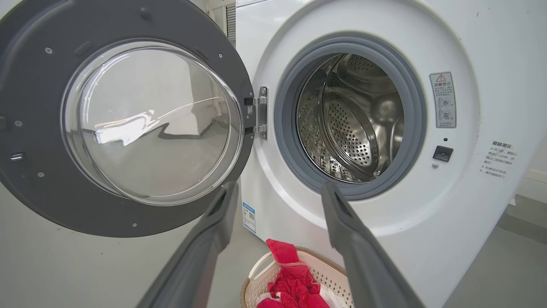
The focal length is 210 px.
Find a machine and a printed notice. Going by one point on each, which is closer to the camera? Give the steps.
Machine: pixel (373, 97), depth ~ 69.9 cm
Printed notice: pixel (441, 79), depth ~ 29.8 cm
Depths: 29.8 < 69.9
Answer: printed notice
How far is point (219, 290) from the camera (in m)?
0.607
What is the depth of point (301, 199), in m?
0.573
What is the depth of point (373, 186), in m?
0.415
